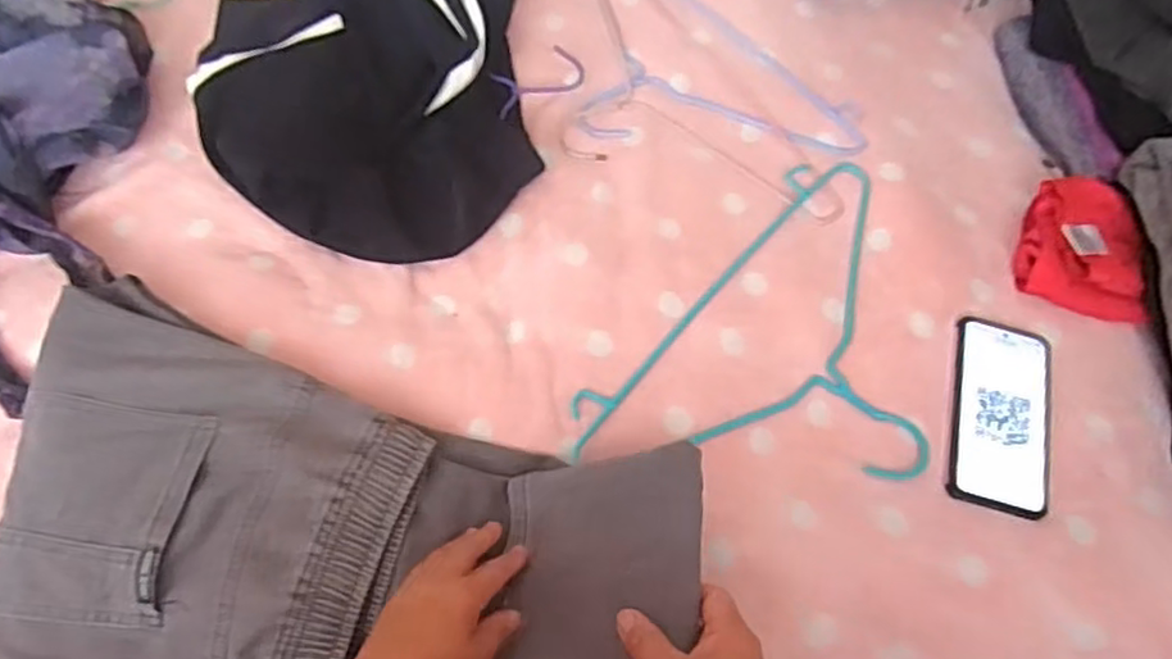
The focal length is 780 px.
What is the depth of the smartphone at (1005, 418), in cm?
63.6
